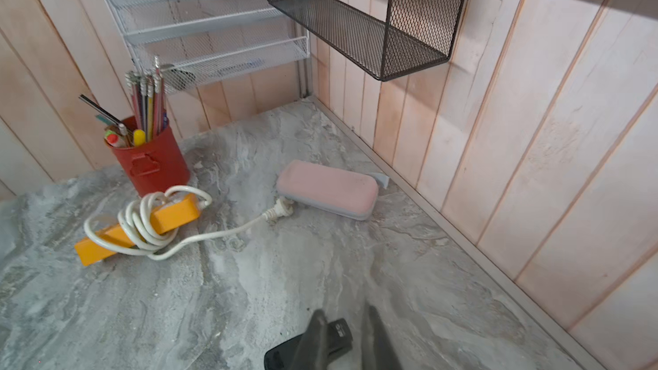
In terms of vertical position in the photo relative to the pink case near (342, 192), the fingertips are further down.
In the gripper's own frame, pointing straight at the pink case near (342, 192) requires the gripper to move down.
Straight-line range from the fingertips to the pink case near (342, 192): 40.2 cm.
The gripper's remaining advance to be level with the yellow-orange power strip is 28.9 cm.
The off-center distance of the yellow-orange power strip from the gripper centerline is 25.6 cm left.
